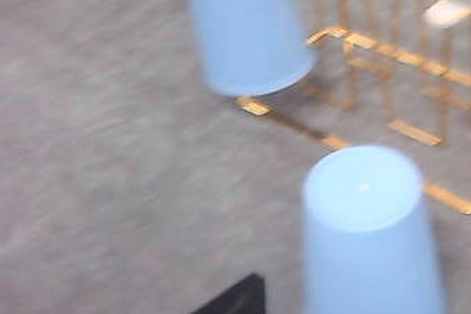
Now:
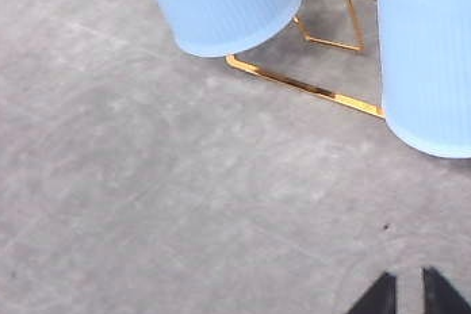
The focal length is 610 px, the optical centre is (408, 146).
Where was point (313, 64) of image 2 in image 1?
[311, 112]
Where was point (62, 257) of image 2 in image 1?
[87, 235]
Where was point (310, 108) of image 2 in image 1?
[306, 145]
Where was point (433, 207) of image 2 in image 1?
hidden
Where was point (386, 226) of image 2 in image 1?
hidden
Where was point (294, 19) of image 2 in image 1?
[301, 80]
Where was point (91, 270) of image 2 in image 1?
[111, 248]
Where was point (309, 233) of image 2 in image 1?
[296, 240]
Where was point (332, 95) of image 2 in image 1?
[325, 137]
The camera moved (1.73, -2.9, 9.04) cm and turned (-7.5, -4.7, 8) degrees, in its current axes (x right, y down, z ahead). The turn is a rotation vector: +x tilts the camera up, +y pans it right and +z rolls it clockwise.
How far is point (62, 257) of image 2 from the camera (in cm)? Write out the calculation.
Match in image 1: (87, 235)
Lens distortion: small
Corrected for the turn = (87, 235) rotated by (7.5, 4.7, -8) degrees = (161, 191)
Shift in x = 161 - 62 = 99 px
Pixels from centre = 161 - 408 = -247 px
Depth = (focal length * move right - pixels from centre * move ahead) / shift = (610 * 1.73 - (-247) * 9.04) / 99 = (1055.3 - (-2232.88)) / 99 = 3288.18 / 99 = 33.2 cm
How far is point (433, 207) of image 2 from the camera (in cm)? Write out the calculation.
Match in image 1: hidden, so can't triangulate
Depth by eye ~ 31.5 cm
